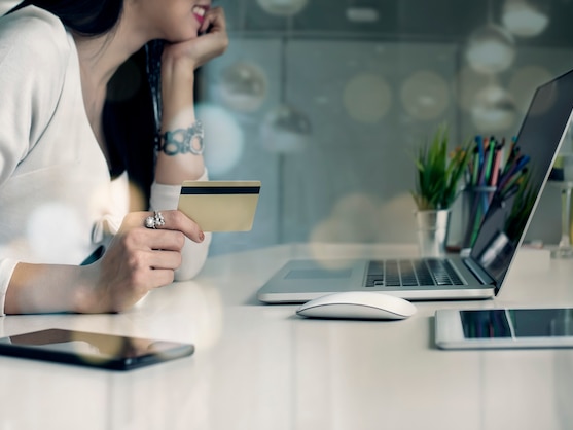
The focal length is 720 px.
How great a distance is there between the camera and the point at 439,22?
12.7 ft

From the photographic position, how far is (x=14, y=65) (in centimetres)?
106

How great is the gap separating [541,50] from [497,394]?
3628 mm

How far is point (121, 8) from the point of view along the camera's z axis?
56.9 inches

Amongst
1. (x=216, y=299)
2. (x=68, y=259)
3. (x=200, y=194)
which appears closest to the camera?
(x=200, y=194)

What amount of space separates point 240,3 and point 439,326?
347 cm

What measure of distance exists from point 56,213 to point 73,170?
8 cm

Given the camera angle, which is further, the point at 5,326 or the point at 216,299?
the point at 216,299

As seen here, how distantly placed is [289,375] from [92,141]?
2.67 ft

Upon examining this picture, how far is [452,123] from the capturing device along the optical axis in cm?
381

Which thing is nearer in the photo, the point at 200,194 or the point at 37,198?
the point at 200,194

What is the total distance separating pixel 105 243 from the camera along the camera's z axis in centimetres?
136

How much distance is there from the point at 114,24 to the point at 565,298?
97cm

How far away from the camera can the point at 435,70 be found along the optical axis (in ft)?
12.6

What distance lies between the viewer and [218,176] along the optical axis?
401 centimetres

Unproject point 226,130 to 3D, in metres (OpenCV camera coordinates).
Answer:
(-0.33, -0.47, 4.02)

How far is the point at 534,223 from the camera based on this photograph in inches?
86.2

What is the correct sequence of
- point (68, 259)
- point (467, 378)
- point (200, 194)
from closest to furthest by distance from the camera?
point (467, 378) < point (200, 194) < point (68, 259)

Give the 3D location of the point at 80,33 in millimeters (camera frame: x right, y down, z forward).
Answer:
(-387, -341, 1354)

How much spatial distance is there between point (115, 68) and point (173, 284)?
523mm

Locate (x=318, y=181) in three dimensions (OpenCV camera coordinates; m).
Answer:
(0.17, -0.18, 3.87)

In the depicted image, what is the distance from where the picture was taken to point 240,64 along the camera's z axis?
3.93 metres

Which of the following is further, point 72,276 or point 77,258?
point 77,258
